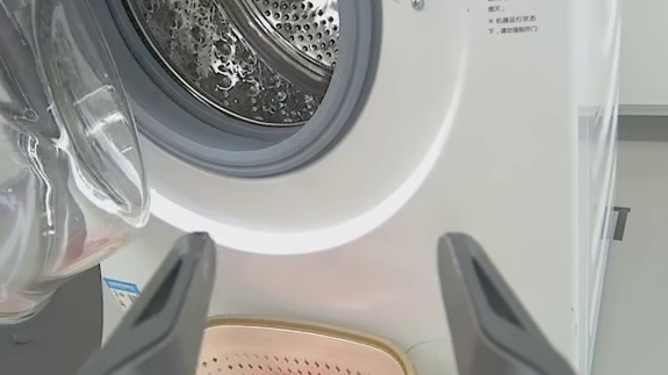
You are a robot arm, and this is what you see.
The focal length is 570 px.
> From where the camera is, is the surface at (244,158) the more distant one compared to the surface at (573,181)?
Yes
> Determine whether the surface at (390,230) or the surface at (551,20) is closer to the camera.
surface at (551,20)
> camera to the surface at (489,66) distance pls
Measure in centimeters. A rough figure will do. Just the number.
39
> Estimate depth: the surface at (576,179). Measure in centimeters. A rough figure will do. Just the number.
40
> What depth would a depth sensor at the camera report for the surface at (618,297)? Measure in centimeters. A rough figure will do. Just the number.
76
